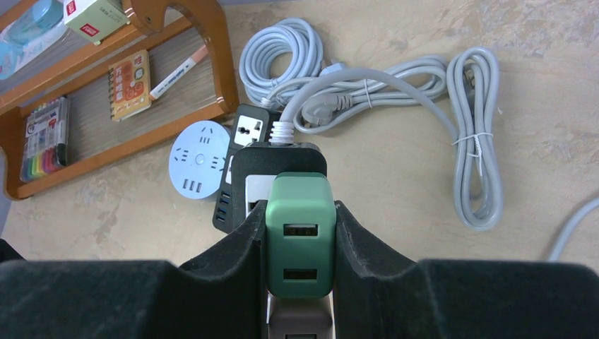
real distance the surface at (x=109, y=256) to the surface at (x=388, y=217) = 43.9 cm.
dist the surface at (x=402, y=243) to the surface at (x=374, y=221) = 3.8 cm.
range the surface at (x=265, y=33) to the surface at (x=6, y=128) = 55.4 cm.
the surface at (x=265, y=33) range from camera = 38.9 cm.
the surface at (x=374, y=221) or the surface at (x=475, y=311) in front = The surface at (x=475, y=311).
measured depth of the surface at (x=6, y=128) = 57.3 cm.
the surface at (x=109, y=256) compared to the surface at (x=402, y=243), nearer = The surface at (x=402, y=243).
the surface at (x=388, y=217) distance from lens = 33.9 cm.
